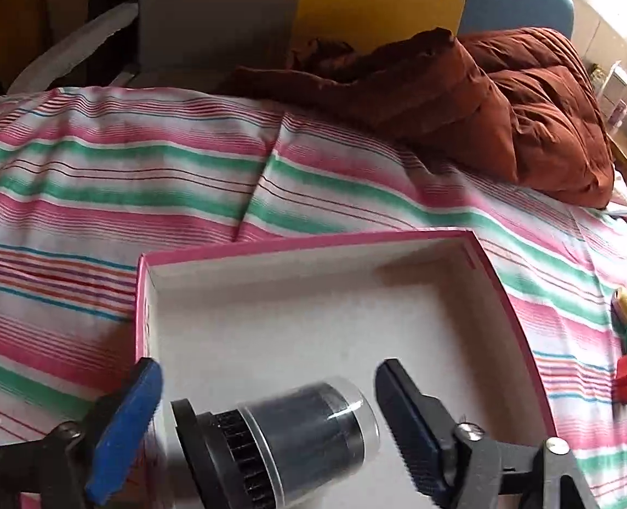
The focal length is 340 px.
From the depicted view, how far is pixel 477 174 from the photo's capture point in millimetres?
292

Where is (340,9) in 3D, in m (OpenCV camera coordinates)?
(0.081, -0.554, 0.612)

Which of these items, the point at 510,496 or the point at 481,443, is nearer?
the point at 481,443

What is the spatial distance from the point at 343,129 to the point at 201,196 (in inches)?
5.63

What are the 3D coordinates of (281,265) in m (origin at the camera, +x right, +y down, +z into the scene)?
(-0.016, 0.006, 0.168)

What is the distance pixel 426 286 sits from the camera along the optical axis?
197mm

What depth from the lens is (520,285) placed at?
22.1 centimetres

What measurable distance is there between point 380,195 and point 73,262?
21.1 centimetres

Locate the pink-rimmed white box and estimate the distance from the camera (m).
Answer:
(309,244), 0.167 m

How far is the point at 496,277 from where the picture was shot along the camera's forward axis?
0.177 metres

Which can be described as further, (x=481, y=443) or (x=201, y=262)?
(x=201, y=262)

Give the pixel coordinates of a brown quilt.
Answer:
(490,102)

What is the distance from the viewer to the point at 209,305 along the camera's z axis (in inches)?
6.32

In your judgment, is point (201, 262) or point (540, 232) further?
point (540, 232)

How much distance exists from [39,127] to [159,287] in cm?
23.5

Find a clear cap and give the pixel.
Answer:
(279, 447)

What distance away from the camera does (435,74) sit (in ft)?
0.739

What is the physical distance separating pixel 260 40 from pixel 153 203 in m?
0.662

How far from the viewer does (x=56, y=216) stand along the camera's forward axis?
176 millimetres

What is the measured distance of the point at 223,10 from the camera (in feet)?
1.978

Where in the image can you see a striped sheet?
(23, 228)
